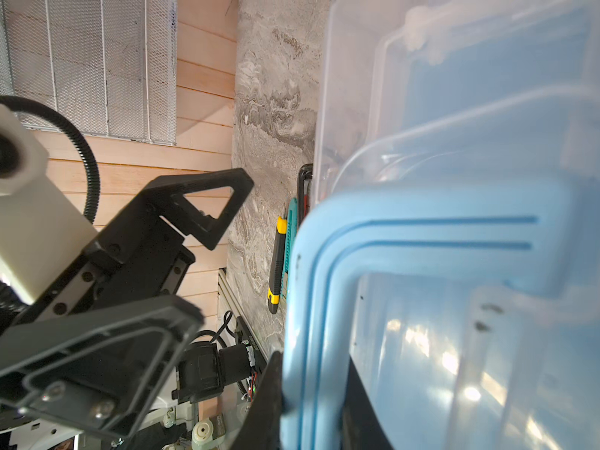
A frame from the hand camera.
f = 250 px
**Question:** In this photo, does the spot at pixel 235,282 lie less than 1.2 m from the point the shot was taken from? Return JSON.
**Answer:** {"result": true}

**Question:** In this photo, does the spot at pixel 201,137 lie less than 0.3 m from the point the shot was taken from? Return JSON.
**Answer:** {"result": false}

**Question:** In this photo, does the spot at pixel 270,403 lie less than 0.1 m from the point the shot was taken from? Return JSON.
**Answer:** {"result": true}

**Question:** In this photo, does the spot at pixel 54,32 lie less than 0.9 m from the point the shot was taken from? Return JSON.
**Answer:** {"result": true}

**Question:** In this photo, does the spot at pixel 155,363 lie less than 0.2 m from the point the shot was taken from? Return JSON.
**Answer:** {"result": true}

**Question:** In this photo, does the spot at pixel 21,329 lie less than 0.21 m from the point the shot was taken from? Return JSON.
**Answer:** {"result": true}

